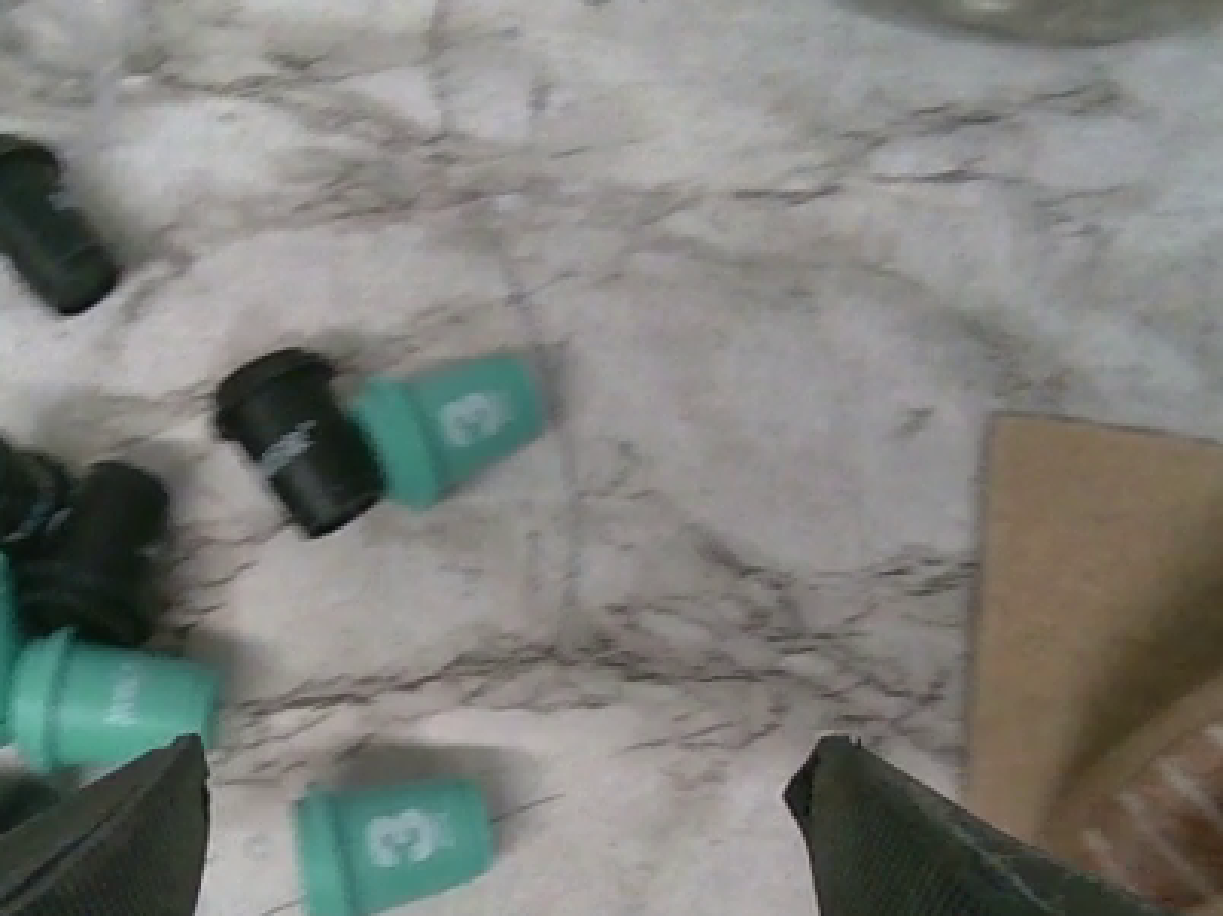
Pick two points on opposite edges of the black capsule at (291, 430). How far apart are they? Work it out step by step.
True span ≈ 4.6 cm
Opposite edges: (256, 360), (339, 526)
Apparent span = √((339 − 256)² + (526 − 360)²) = 186 px
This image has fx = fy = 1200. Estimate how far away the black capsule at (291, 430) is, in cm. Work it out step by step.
Distance from the camera = focal length × true span ÷ apparent span = 1200 × 4.6 ÷ 186 = 29.7 cm
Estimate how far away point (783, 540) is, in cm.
32.2
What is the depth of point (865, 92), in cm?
36.3
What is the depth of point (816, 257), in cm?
34.6
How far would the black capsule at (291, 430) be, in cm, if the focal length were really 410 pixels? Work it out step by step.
Distance from the camera = focal length × true span ÷ apparent span = 410 × 4.6 ÷ 186 = 10.1 cm
